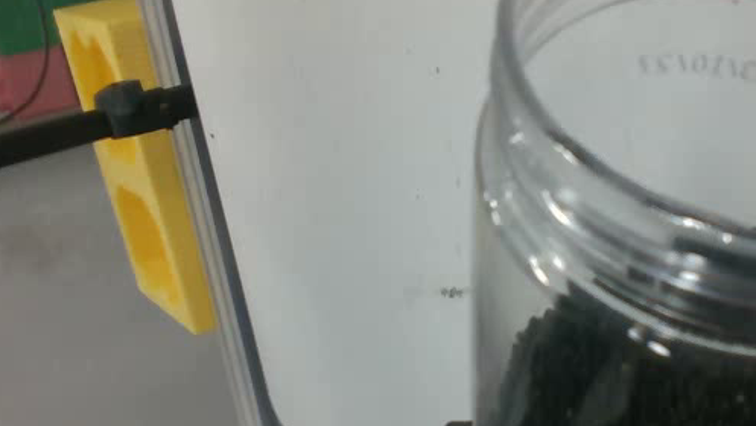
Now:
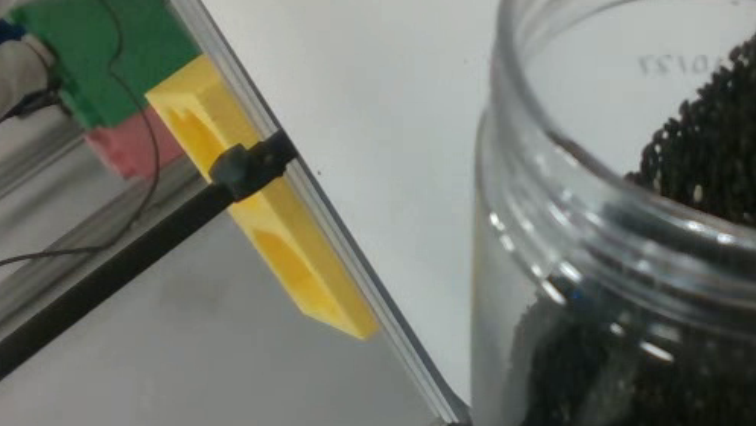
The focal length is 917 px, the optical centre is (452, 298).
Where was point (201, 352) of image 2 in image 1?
[13, 305]
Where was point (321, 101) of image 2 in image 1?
[241, 58]
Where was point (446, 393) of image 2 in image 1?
[265, 413]
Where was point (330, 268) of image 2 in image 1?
[187, 249]
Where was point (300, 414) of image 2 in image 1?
[98, 399]
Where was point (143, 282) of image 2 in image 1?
out of view
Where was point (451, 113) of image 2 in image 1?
[373, 103]
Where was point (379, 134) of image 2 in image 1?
[290, 109]
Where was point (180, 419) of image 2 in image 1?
out of view
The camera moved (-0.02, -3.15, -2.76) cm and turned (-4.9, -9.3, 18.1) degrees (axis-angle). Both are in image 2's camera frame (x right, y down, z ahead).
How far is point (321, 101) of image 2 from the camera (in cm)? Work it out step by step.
In image 1: (241, 58)
Lens distortion: small
With the camera's turn undone = (241, 58) rotated by (4.9, 9.3, -18.1) degrees = (313, 37)
Shift in y = 37 − 101 = -64 px
Pixels from centre = 37 − 298 = -261 px
Depth = (focal length × move down − pixels from centre × move ahead) / shift = (917 × (-3.15) − (-261) × (-2.76)) / (-64) = (-2888.55 − 720.36) / (-64) = -3608.91 / (-64) = 56.4 cm
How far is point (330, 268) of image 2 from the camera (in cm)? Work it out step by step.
In image 1: (187, 249)
Lens distortion: small
With the camera's turn undone = (187, 249) rotated by (4.9, 9.3, -18.1) degrees = (325, 234)
Shift in y = 234 − 268 = -34 px
Pixels from centre = 234 − 298 = -64 px
Depth = (focal length × move down − pixels from centre × move ahead) / shift = (917 × (-3.15) − (-64) × (-2.76)) / (-34) = (-2888.55 − 176.64) / (-34) = -3065.19 / (-34) = 90.2 cm
